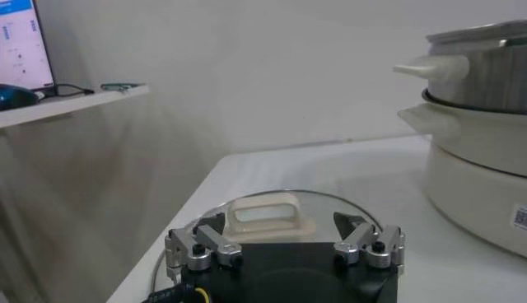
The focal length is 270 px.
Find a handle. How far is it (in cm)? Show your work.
Position in the image: (443, 68)
Opposite edges: (393, 68), (469, 68)
Apparent size = 469 - 393 = 76 px
Real size ≈ 8.0 cm
Depth = focal length × real size / apparent size = 270 × 8.0 / 76 = 28.4 cm
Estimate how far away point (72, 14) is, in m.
0.67
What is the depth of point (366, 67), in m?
0.61
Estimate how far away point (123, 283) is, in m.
0.31
